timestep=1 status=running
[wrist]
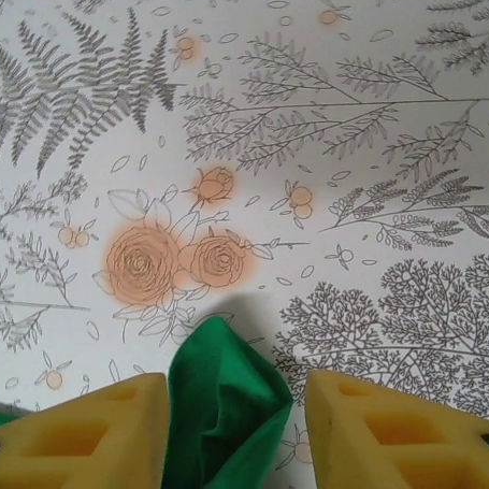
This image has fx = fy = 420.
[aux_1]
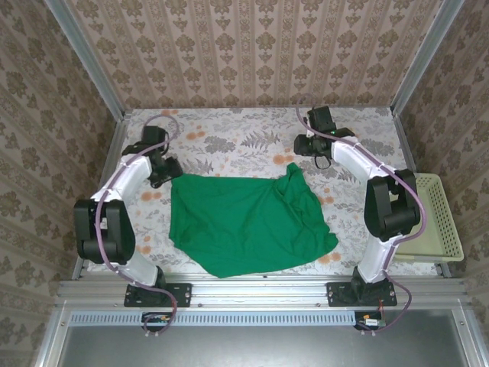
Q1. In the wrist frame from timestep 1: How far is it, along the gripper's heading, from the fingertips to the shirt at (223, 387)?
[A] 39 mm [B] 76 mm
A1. [B]

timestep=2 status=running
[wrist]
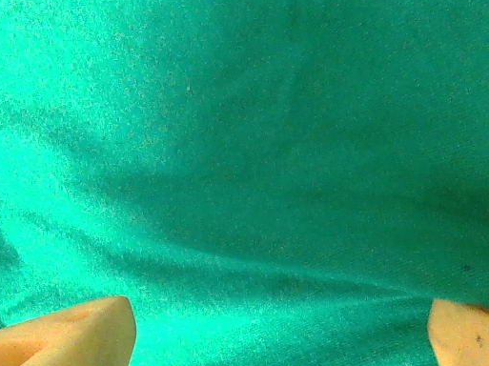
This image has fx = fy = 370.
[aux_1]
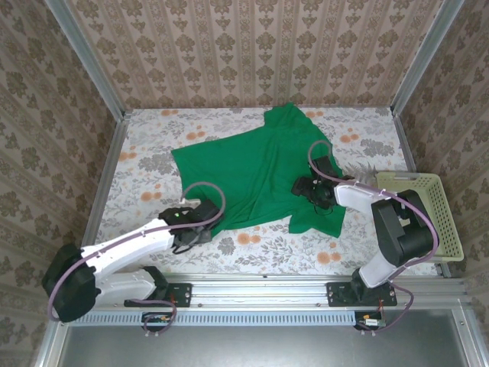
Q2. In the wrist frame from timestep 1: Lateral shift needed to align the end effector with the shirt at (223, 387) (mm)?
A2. Left by 4 mm

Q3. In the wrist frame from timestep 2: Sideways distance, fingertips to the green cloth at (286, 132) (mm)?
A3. Right by 1 mm

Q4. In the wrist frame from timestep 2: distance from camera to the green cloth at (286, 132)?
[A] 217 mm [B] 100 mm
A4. [B]

